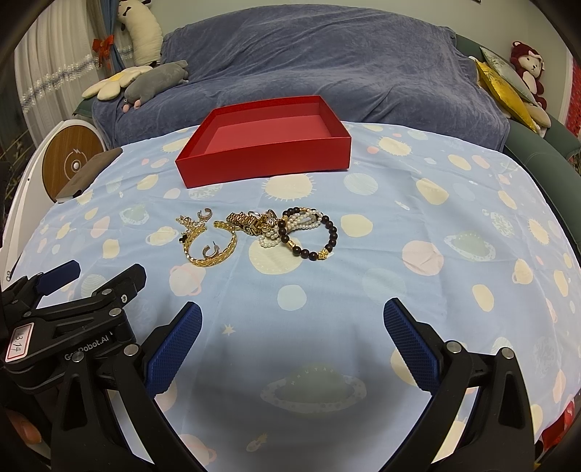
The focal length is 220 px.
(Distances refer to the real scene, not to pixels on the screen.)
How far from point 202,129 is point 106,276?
0.30 metres

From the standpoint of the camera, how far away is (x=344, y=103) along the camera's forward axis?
735 mm

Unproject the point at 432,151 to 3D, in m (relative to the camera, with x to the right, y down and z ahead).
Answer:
(0.269, -0.159, 0.341)

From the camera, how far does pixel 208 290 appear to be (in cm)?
19.2

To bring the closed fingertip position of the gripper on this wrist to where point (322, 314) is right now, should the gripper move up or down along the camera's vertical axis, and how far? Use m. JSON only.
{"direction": "down", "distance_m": 0.027}

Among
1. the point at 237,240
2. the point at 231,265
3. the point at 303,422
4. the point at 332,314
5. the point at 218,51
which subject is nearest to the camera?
the point at 303,422

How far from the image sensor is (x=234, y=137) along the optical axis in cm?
40.0

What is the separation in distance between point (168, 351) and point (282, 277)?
0.441ft

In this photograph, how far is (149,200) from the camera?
292 mm

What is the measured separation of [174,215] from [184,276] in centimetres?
10.2

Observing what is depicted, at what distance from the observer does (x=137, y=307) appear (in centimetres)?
17.9

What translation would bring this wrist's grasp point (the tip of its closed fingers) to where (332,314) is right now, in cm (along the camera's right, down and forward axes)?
(3.3, 2.7, 4.3)

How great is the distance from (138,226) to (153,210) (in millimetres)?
32

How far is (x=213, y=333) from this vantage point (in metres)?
0.16

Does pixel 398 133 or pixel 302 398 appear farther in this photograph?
pixel 398 133

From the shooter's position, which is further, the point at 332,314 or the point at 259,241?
the point at 259,241

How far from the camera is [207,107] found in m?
0.80

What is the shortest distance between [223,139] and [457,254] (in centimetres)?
43.5

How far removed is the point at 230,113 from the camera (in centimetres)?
43.1

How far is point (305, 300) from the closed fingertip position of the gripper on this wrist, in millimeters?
57

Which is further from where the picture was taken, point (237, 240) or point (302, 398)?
point (237, 240)

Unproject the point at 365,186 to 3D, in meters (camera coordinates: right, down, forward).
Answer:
(0.099, -0.066, 0.279)

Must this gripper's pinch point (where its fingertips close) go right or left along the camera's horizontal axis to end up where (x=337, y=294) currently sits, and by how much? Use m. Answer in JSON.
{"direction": "right", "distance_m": 0.038}

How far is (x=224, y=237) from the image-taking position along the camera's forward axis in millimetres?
234

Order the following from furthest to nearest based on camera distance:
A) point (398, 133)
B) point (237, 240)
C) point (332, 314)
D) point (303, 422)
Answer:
point (398, 133) → point (237, 240) → point (332, 314) → point (303, 422)

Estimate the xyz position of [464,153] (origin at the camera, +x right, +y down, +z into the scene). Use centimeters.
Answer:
(36.9, -17.4, 34.3)

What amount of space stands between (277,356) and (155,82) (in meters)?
1.40
